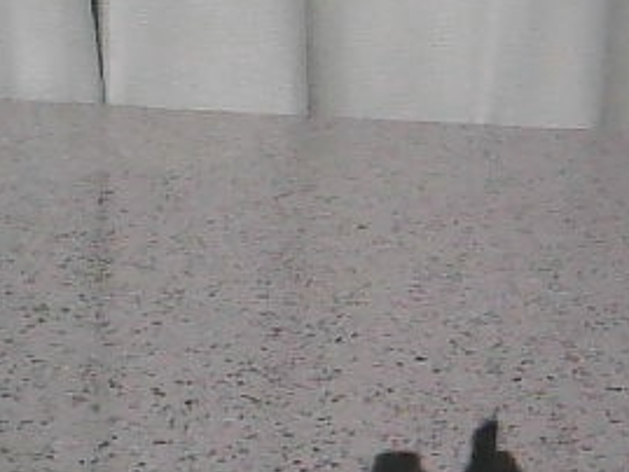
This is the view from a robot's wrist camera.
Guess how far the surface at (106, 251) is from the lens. 0.437 metres.
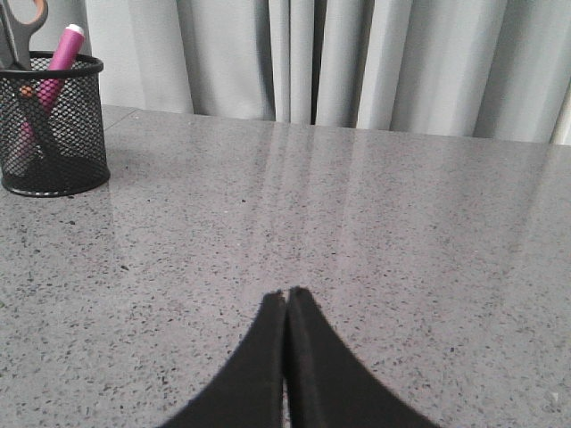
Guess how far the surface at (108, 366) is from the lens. 0.201 metres.
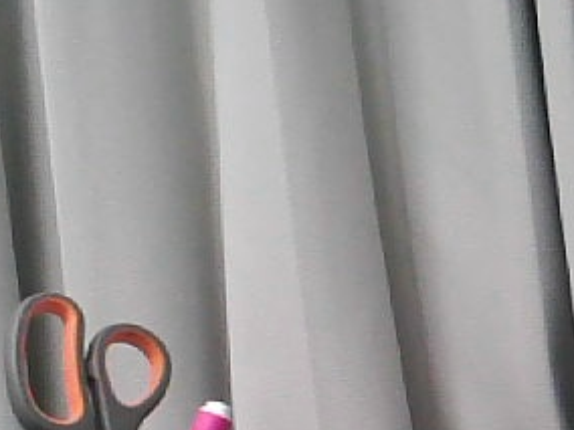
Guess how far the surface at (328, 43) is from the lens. 0.641 metres.
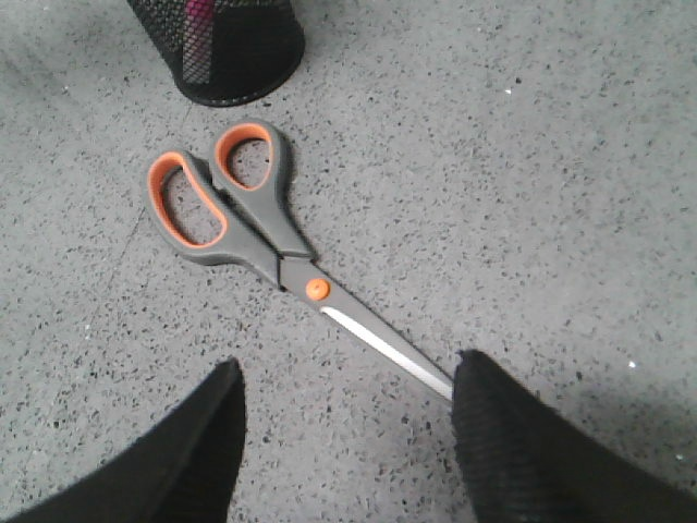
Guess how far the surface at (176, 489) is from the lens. 0.071 metres.
